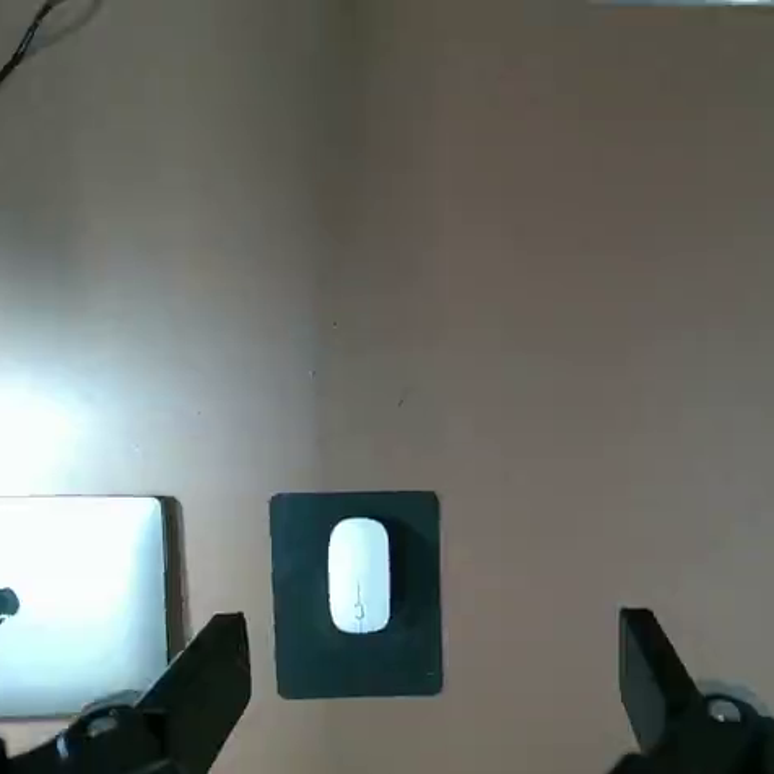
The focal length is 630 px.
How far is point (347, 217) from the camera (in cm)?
58.8
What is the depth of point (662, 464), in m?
0.61
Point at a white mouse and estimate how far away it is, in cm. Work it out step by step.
Position in the image: (358, 552)
Opposite edges: (359, 517), (359, 633)
Size in the image = 633 - 517 = 116 px
Actual size ~ 11.0 cm
Depth = focal length * actual size / size in the image = 630 * 11.0 / 116 = 59.7 cm
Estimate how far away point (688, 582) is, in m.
0.61
